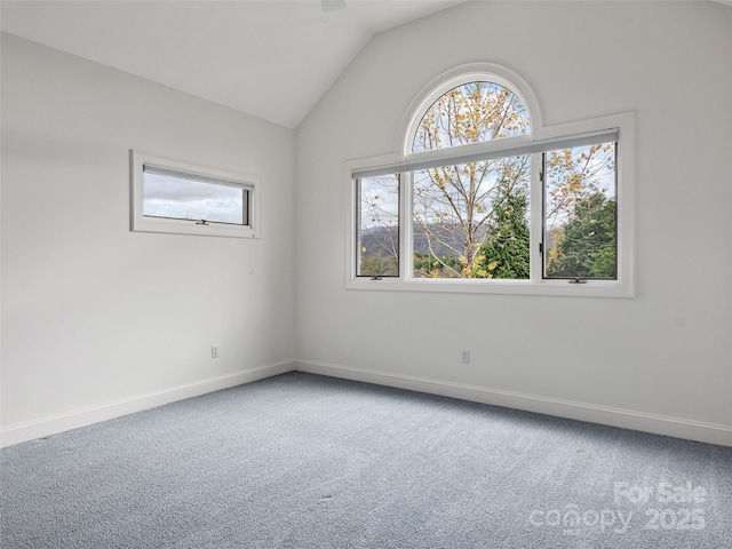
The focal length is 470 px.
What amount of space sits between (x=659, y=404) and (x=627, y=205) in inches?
51.9

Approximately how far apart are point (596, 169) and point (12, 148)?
387cm

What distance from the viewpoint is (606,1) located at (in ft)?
10.4

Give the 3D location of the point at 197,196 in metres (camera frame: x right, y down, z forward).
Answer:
(-1.47, -0.68, 4.05)

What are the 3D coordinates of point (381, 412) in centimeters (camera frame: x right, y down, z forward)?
(12, 104, 350)

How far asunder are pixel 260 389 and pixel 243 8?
10.1ft

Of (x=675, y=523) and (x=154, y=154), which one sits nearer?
(x=675, y=523)

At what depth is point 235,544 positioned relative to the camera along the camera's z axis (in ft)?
6.02

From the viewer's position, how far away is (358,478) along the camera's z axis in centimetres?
241

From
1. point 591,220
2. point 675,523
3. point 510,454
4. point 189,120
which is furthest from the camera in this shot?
point 189,120

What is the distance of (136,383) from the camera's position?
11.7ft

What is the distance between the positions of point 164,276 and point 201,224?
22.4 inches

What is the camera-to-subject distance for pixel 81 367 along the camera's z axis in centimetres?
323

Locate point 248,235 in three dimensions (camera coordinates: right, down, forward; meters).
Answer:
(-1.12, -0.38, 4.44)

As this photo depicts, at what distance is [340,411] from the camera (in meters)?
3.53

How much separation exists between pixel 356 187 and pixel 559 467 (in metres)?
3.03

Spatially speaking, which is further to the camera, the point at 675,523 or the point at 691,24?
the point at 691,24

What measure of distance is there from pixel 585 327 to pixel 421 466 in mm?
1588

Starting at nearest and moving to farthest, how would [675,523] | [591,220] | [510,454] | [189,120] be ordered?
[675,523] < [510,454] < [591,220] < [189,120]

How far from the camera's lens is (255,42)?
3795 millimetres

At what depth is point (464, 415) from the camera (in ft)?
11.2

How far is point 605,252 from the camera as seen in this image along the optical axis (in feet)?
10.7

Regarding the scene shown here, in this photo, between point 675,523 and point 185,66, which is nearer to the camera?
point 675,523
